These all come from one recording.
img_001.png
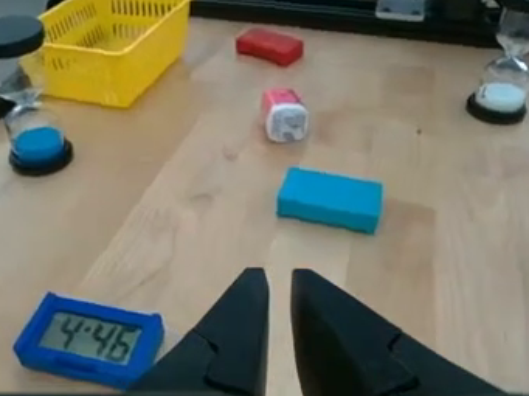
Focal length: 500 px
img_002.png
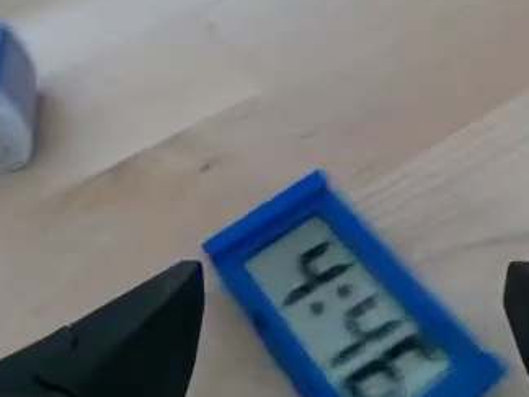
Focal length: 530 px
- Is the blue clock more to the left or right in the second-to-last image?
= left
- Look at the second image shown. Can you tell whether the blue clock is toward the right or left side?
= right
